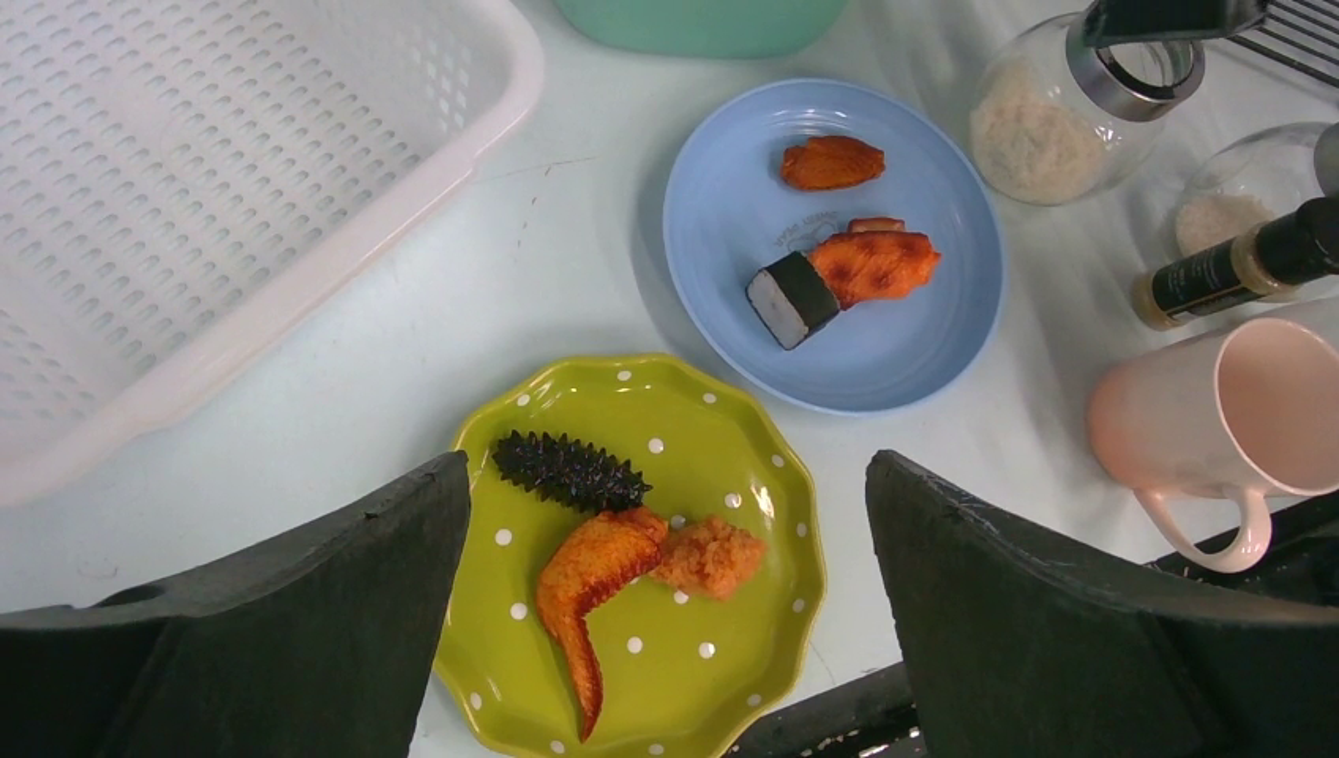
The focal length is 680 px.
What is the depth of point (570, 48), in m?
0.393
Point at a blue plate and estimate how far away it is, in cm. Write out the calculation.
Position in the image: (894, 348)
Opposite edges: (726, 103), (941, 388)
Apparent size = √((941 − 726)² + (388 − 103)²) = 357 px
Real size ≈ 19.9 cm
Depth = focal length × real size / apparent size = 680 × 19.9 / 357 = 37.9 cm
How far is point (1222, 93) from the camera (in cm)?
48.6
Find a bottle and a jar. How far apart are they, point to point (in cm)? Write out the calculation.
Bottle: at (1262, 264), depth ≈ 35.5 cm
Jar: at (1076, 101), depth ≈ 35.5 cm
Difference in the image plane ≈ 13.1 cm
Depth difference = 35.5 − 35.5 = 0.0 cm
Distance = √(difference in the image plane² + depth difference²) = √(13.1² + 0.0²) = 13.1 cm
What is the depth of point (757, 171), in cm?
39.6
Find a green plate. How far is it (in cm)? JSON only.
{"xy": [700, 656], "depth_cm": 32.6}
